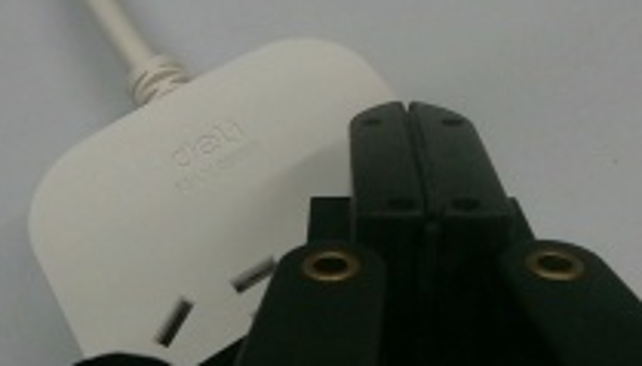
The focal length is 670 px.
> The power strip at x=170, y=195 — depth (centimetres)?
11.5 centimeters.
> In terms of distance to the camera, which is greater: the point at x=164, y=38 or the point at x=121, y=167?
The point at x=164, y=38.
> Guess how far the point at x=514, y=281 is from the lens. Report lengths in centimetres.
7.2 centimeters.
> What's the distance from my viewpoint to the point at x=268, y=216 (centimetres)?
11.3 centimeters.
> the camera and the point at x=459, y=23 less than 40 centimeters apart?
Yes.
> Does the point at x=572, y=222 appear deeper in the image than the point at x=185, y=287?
Yes.
